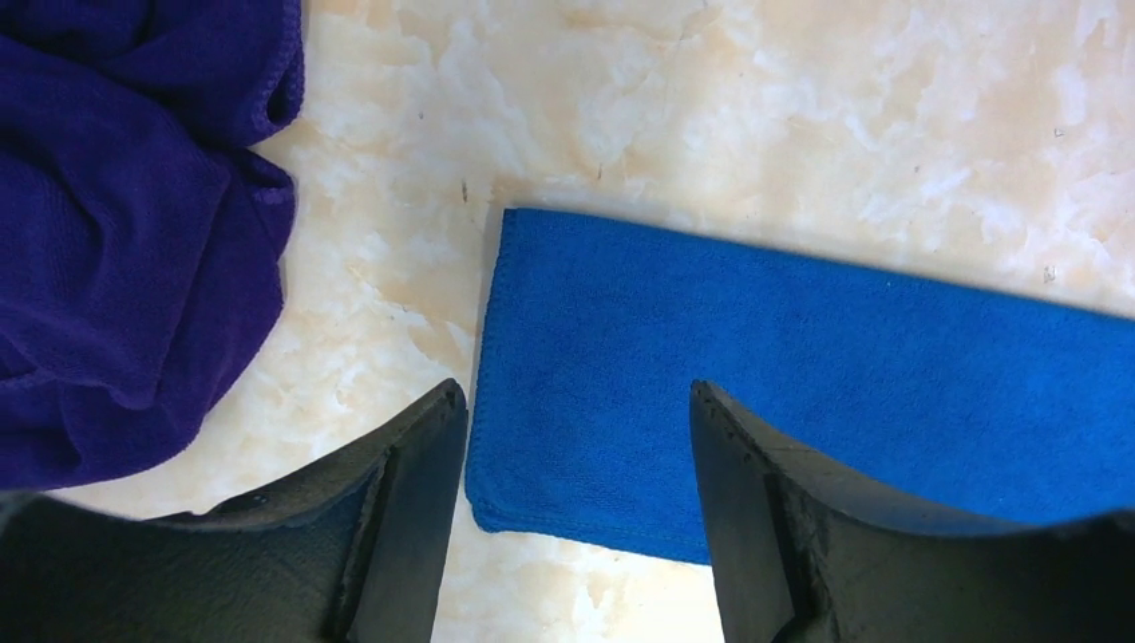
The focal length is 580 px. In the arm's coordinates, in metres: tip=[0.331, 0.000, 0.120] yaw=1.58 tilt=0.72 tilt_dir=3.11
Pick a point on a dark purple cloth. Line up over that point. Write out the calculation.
Dark purple cloth: at (147, 210)
Going straight down, the gripper lands at: (570, 330)
Offset right in the picture ≈ -0.144 m
Offset up in the picture ≈ 0.049 m
Picture right, in the arm's axes = (cos(yaw), sin(yaw)) = (cos(1.58), sin(1.58)) = (-0.009, 1.000)
Picture up, in the arm's axes = (-sin(yaw), cos(yaw)) = (-1.000, -0.009)
Move = offset right × picture right + offset up × picture up = -0.144 × (-0.009, 1.000) + 0.049 × (-1.000, -0.009) = (-0.048, -0.144) m
New position = tip + move = (0.331, 0.000) + (-0.048, -0.144) = (0.283, -0.144) m
Length of the move = √((-0.048)² + (-0.144)²) = 0.152 m
Lined up before the move (within 0.02 m)? 0.152 ≥ 0.02, so no
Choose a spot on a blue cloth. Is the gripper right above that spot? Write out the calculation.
Blue cloth: at (956, 387)
Going straight down, the gripper lands at: (570, 330)
Offset right in the picture ≈ 0.178 m
Offset up in the picture ≈ -0.029 m
Picture right, in the arm's axes = (cos(yaw), sin(yaw)) = (cos(1.58), sin(1.58)) = (-0.009, 1.000)
Picture up, in the arm's axes = (-sin(yaw), cos(yaw)) = (-1.000, -0.009)
Move = offset right × picture right + offset up × picture up = 0.178 × (-0.009, 1.000) + (-0.029) × (-1.000, -0.009) = (0.027, 0.178) m
New position = tip + move = (0.331, 0.000) + (0.027, 0.178) = (0.358, 0.178) m
Length of the move = √(0.027² + 0.178²) = 0.180 m
Lined up (within 0.02 m)? 0.180 ≥ 0.02, so no
